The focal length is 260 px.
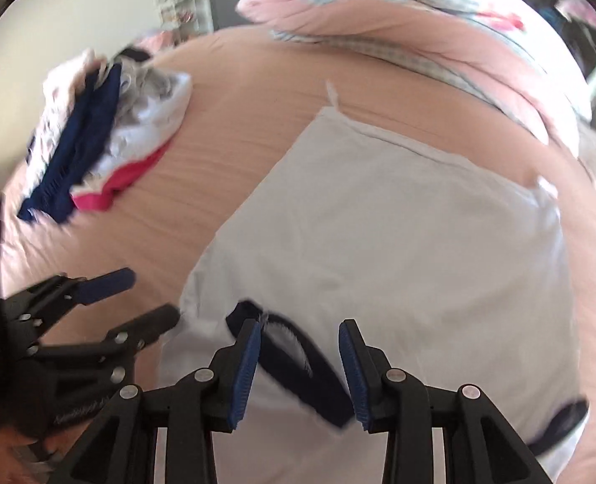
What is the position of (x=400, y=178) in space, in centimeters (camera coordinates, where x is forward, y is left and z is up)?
(22.8, -9.7, 6.1)

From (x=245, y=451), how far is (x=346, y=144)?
0.914 feet

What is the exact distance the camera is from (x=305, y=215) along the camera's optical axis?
0.205m

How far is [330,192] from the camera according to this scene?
0.718 ft

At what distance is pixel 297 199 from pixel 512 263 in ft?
0.672

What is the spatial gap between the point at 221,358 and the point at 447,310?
15.2 cm

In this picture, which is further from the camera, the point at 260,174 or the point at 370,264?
the point at 260,174

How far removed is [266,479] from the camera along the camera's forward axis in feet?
0.333

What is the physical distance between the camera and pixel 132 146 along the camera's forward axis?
9.64 inches

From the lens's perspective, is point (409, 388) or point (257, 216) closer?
point (409, 388)

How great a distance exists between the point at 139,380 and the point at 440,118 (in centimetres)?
45.5

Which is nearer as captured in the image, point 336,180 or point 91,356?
point 91,356

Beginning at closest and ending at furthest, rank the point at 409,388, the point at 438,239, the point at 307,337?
the point at 409,388 → the point at 307,337 → the point at 438,239

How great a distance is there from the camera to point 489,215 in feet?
0.668

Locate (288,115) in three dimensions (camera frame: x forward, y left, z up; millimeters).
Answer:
(295, 12, 157)

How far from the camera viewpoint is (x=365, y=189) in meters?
0.220

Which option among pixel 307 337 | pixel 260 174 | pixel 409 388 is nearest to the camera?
pixel 409 388

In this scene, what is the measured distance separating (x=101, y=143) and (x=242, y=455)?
34.5 centimetres

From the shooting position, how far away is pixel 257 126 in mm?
284

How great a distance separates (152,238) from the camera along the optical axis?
198 mm

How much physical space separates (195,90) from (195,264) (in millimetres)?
359

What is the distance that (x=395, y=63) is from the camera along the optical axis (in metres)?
0.449

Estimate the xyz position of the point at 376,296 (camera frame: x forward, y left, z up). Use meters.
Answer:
(0.166, -0.053, -0.036)
